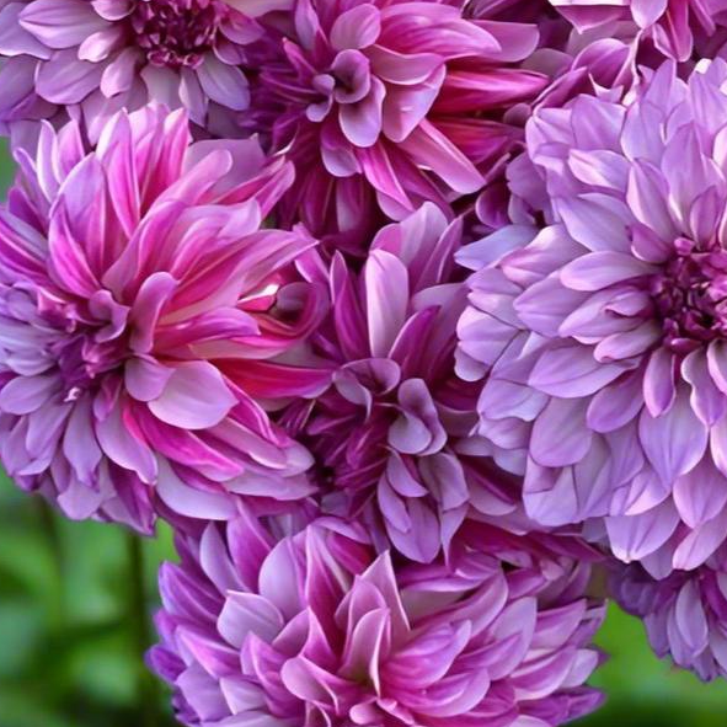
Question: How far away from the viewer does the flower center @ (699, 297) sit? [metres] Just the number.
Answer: 0.551

